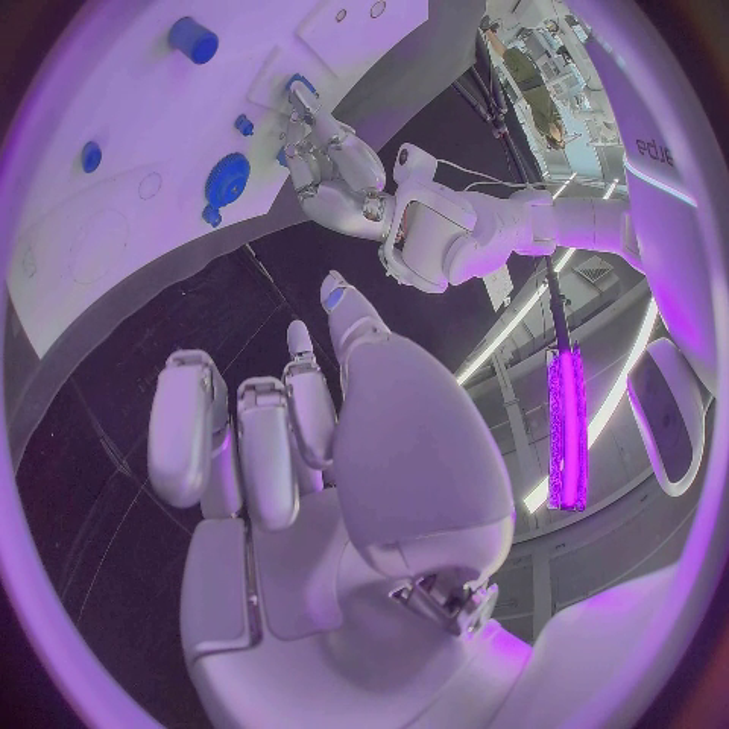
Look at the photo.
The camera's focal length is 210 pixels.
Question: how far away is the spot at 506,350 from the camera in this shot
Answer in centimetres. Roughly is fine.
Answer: 266 centimetres

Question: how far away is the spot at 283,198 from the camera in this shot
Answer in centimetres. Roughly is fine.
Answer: 37 centimetres

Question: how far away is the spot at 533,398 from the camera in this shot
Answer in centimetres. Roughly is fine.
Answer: 223 centimetres

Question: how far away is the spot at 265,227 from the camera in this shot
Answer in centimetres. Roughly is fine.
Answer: 40 centimetres

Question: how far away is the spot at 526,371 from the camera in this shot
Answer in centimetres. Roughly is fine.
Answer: 250 centimetres

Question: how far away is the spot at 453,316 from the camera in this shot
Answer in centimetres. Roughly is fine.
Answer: 114 centimetres

